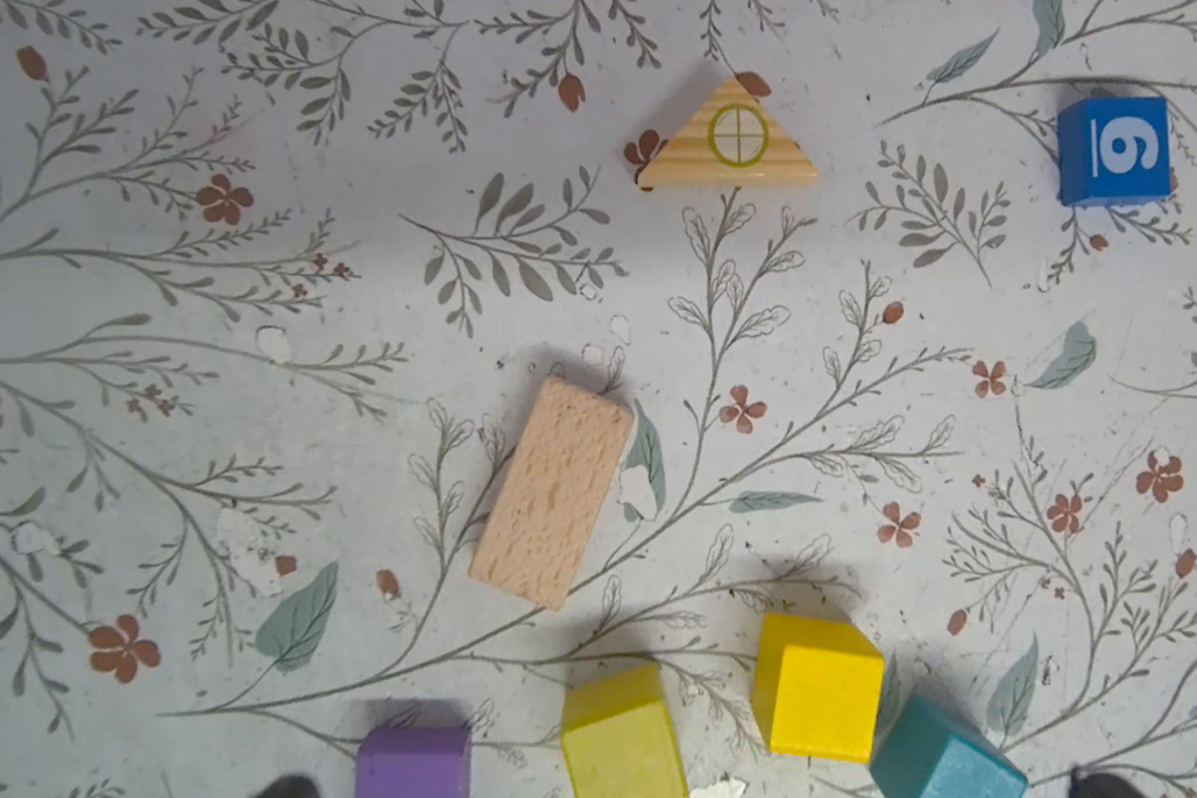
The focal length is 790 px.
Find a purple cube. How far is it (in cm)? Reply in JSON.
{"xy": [409, 790], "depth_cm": 22.6}
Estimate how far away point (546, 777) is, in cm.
24.6
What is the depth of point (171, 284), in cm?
23.4
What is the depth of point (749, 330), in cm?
25.4
